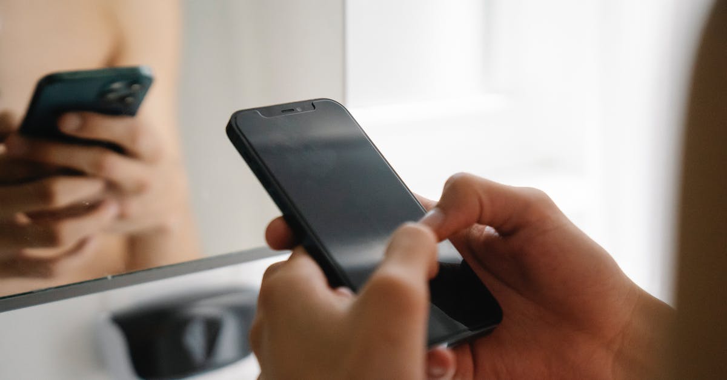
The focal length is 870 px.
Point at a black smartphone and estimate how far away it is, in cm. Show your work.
Location: (351, 206)
Edge pixels: (244, 110), (484, 333)
Size in the image = √((484 − 244)² + (333 − 110)²) = 328 px
Real size ≈ 14.0 cm
Depth = focal length × real size ÷ size in the image = 870 × 14.0 ÷ 328 = 37.1 cm
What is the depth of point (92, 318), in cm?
42.2
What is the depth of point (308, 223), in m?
0.36
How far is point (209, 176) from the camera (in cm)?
44.9
